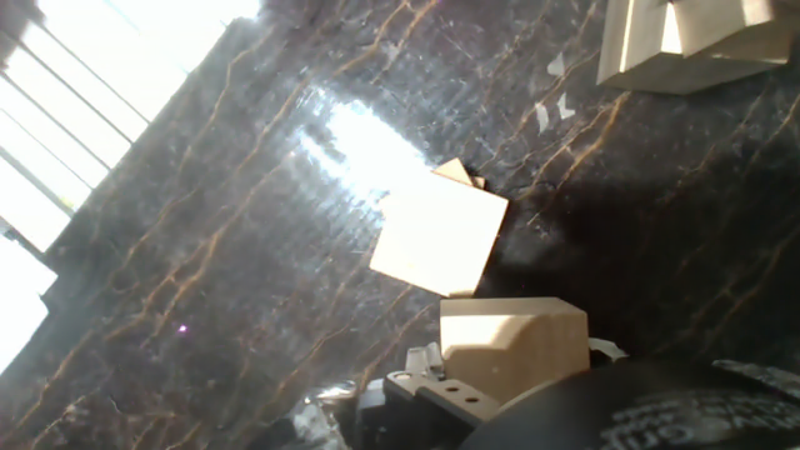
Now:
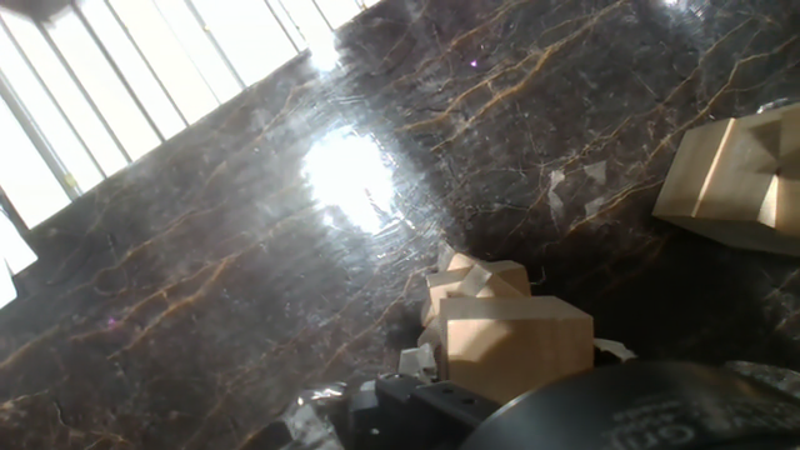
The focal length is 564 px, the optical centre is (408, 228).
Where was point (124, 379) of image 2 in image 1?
[160, 362]
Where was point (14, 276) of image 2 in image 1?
[42, 297]
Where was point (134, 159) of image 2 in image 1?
[112, 166]
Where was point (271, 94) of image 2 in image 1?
[213, 73]
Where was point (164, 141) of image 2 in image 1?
[132, 144]
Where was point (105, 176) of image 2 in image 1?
[92, 188]
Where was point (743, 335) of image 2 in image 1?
[717, 177]
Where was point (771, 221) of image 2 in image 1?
[677, 47]
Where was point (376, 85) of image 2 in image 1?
[304, 37]
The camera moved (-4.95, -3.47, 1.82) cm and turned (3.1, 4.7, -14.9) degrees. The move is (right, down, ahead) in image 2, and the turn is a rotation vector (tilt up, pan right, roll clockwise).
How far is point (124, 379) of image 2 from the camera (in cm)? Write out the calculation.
Match in image 1: (160, 362)
Lens distortion: small
Corrected for the turn = (160, 362) rotated by (-3.1, -4.7, 14.9) degrees = (68, 322)
Parallax in y = 322 - 379 = -57 px
Pixels from centre = 322 - 228 = 94 px
Depth = (focal length × move down - pixels from centre × move ahead) / parallax = (564 × (-3.47) - 94 × 1.82) / (-57) = (-1957.08 - 171.08) / (-57) = -2128.16 / (-57) = 37.3 cm
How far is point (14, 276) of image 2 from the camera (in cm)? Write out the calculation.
Match in image 1: (42, 297)
Lens distortion: small
Corrected for the turn = (42, 297) rotated by (-3.1, -4.7, 14.9) degrees = (-39, 224)
Parallax in x = -39 - 14 = -53 px
Pixels from centre = -39 - 408 = -447 px
Depth = (focal length × move right - pixels from centre × move ahead) / parallax = (564 × (-4.95) - (-447) × 1.82) / (-53) = (-2791.8 - (-813.54)) / (-53) = -1978.26 / (-53) = 37.3 cm
